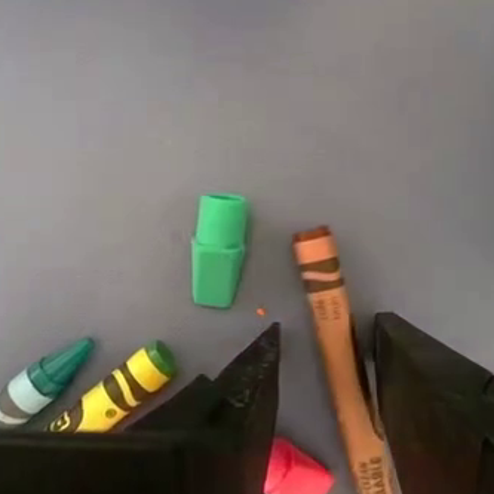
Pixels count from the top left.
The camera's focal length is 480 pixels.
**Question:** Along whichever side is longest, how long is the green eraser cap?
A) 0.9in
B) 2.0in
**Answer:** A) 0.9in

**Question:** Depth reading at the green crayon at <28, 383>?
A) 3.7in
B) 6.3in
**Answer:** A) 3.7in

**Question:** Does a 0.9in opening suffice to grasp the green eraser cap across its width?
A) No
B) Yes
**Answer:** B) Yes

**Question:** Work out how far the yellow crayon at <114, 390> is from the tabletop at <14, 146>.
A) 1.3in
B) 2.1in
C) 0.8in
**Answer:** B) 2.1in

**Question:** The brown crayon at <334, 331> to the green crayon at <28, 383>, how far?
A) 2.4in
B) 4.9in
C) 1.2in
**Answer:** A) 2.4in

